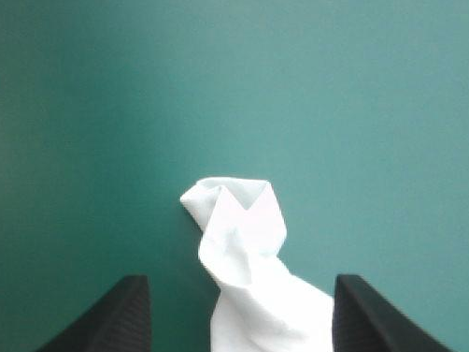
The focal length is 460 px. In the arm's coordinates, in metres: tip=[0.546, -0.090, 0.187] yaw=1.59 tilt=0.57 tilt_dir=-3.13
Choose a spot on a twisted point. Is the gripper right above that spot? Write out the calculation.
Twisted point: pixel (235, 213)
Going straight down, the gripper lands at: (245, 298)
Offset right in the picture ≈ -0.003 m
Offset up in the picture ≈ 0.036 m
Picture right, in the arm's axes = (cos(yaw), sin(yaw)) = (cos(1.59), sin(1.59)) = (-0.019, 1.000)
Picture up, in the arm's axes = (-sin(yaw), cos(yaw)) = (-1.000, -0.019)
Move = offset right × picture right + offset up × picture up = -0.003 × (-0.019, 1.000) + 0.036 × (-1.000, -0.019) = (-0.036, -0.004) m
Goal = tip + move = (0.546, -0.090) + (-0.036, -0.004) = (0.510, -0.094) m
Distance to move = √((-0.036)² + (-0.004)²) = 0.036 m
Lined up (within 0.02 m)? 0.036 ≥ 0.02, so no
